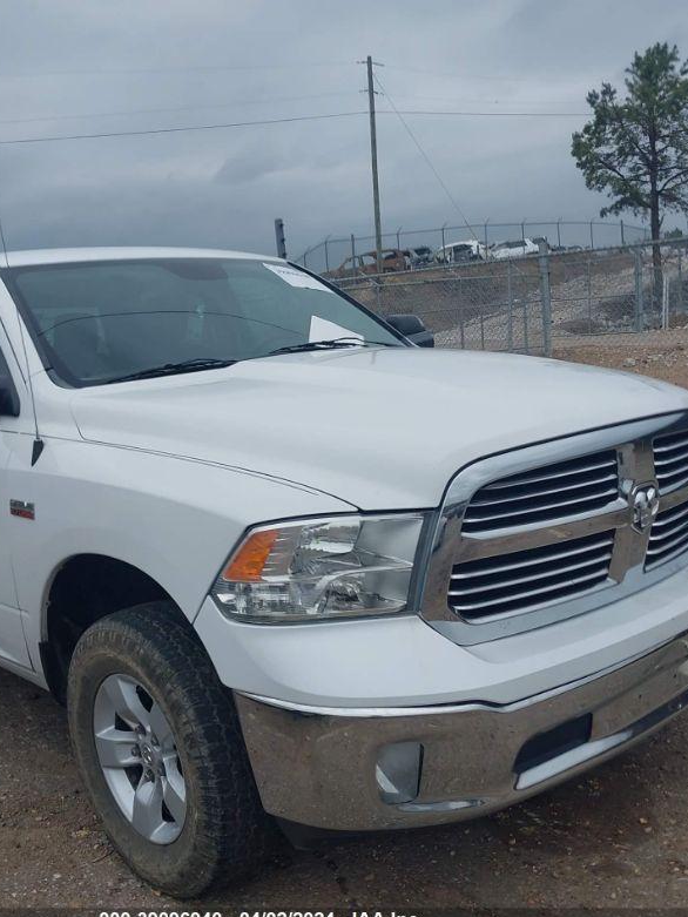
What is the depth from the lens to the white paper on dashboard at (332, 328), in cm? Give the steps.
Edge pixels: (309, 326), (364, 342)
True span across the line of sight ≈ 23.5 cm
Apparent span = √((364 - 309)² + (342 - 326)²) = 57 px
Focal length ≈ 1060 px
Depth = focal length · true span / apparent span = 1060 · 23.5 / 57 = 437.0 cm
